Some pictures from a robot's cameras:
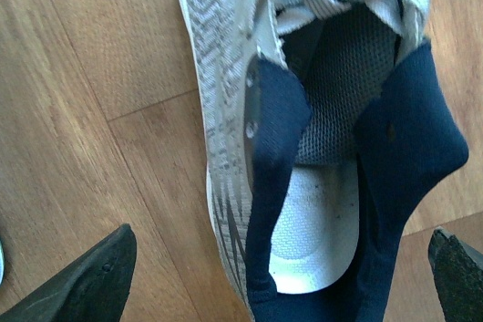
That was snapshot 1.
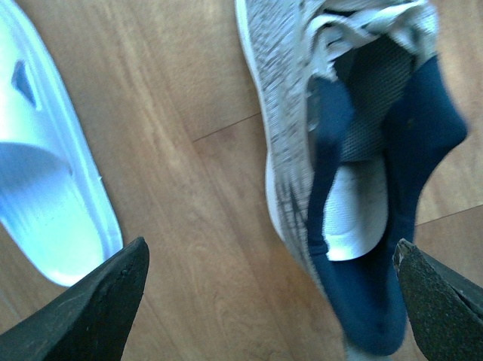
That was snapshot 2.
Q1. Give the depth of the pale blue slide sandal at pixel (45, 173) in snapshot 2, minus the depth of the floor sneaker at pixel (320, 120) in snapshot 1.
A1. 7.6cm

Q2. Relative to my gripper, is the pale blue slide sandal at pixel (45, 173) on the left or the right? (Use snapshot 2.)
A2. left

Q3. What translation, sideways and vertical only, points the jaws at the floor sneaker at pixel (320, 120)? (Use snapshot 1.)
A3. 2.2cm right / 0.9cm up

